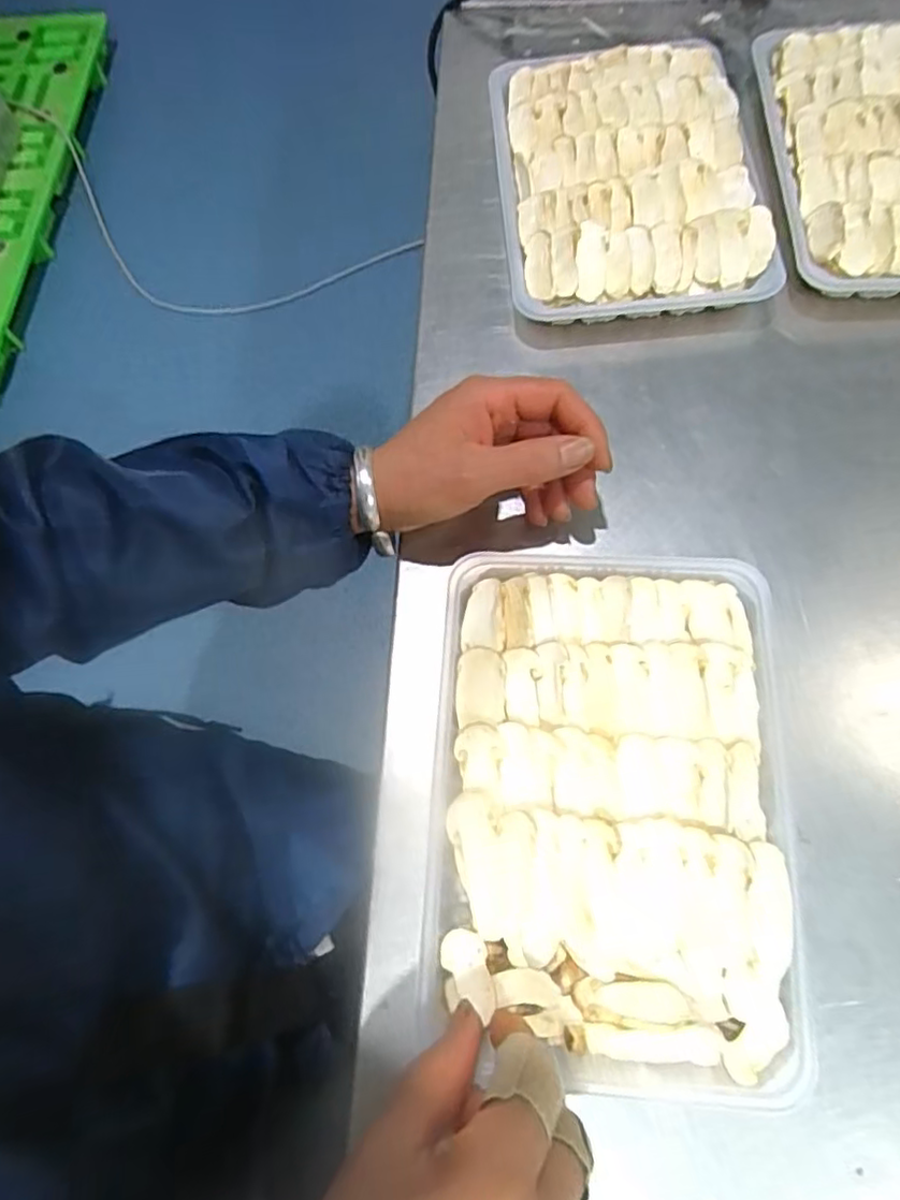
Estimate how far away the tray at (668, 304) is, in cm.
44.2
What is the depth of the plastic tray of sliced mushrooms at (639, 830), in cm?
30.5
